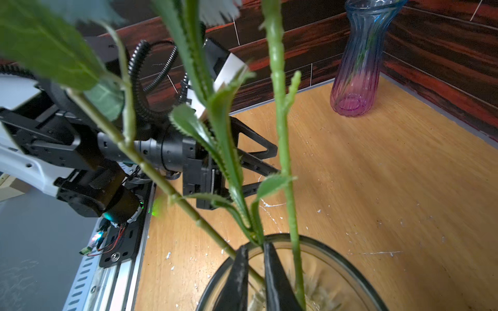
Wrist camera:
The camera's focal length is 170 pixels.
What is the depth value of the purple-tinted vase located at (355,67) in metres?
0.389 meters
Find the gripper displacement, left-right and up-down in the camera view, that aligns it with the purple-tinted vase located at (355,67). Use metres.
right 0.227 meters, then up 0.076 meters
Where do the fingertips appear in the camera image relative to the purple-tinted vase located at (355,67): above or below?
below
